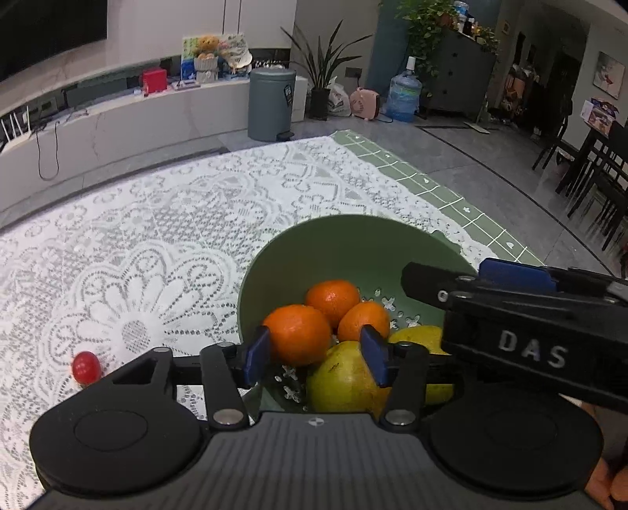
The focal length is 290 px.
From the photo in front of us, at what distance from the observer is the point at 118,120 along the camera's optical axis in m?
1.115

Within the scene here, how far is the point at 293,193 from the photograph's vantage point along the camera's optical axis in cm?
41.6

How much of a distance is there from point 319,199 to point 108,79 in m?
1.683

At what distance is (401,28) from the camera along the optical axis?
1.840 meters

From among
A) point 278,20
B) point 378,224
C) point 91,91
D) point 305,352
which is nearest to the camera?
point 305,352

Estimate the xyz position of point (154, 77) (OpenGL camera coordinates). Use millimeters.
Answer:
(-877, 1002, -1185)

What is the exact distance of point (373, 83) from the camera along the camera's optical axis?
7.086 ft

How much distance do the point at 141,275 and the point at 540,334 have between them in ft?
1.085

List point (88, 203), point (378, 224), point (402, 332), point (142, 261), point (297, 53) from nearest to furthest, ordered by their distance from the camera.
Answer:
point (402, 332)
point (378, 224)
point (142, 261)
point (88, 203)
point (297, 53)

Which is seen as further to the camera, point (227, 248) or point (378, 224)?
point (227, 248)

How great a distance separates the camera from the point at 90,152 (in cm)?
110.7

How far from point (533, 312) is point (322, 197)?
0.371 metres

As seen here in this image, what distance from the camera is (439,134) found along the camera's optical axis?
7.022ft

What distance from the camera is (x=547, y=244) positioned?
48.83 inches

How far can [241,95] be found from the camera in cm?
145.0

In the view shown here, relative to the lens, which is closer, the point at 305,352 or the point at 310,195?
the point at 305,352

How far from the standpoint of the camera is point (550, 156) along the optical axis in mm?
2146

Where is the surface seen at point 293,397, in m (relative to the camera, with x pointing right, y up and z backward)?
(-0.017, -0.104, -0.208)

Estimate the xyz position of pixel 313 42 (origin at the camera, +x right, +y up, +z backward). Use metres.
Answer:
(-0.015, 1.522, -1.624)

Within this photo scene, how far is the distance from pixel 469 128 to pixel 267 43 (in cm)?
220.5

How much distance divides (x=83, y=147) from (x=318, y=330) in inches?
63.62

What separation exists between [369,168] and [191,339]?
0.417m

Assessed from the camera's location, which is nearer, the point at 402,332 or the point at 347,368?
the point at 347,368
